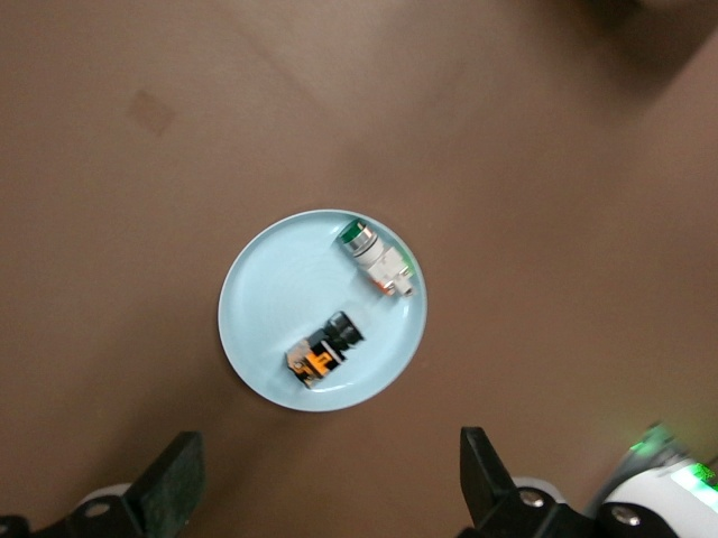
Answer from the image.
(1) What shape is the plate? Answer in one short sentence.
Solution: The plate is round.
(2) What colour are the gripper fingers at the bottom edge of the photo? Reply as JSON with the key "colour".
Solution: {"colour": "black"}
(3) Say how far the point at (499, 237) is from the blue plate @ (265, 303).
Solution: 0.236 metres.
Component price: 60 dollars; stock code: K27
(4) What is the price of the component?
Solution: 60 dollars
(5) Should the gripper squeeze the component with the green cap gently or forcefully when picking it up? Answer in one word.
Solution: Gently
